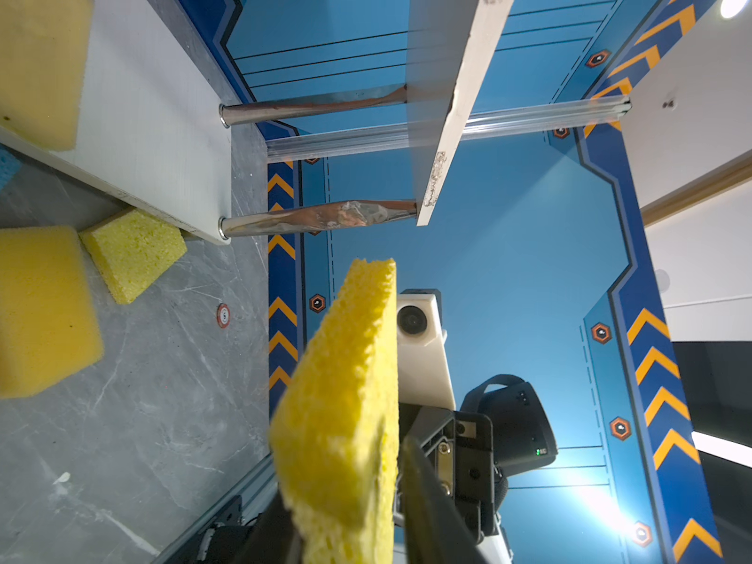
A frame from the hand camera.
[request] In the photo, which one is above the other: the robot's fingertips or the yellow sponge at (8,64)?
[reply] the yellow sponge at (8,64)
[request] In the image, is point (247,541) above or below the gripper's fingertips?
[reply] below
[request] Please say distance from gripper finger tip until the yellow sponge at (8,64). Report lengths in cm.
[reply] roughly 26.6 cm
